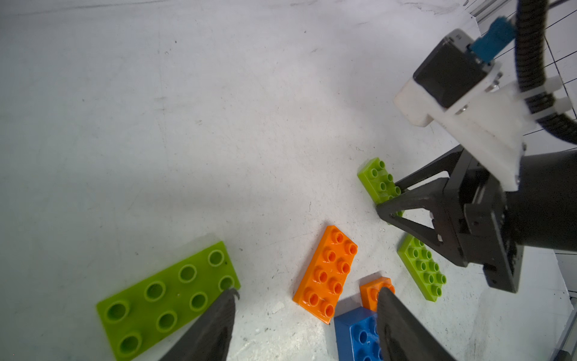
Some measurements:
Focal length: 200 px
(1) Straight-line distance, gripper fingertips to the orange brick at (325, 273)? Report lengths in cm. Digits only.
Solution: 7
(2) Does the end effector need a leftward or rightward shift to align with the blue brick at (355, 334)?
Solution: right
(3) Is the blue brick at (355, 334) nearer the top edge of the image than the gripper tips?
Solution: no
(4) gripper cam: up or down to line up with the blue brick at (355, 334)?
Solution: down
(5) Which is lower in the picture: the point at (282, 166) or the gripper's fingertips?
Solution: the gripper's fingertips
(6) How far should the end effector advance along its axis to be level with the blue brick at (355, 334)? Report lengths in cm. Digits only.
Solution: 2
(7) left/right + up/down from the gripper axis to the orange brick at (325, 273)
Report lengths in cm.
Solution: 2 to the right / 4 down
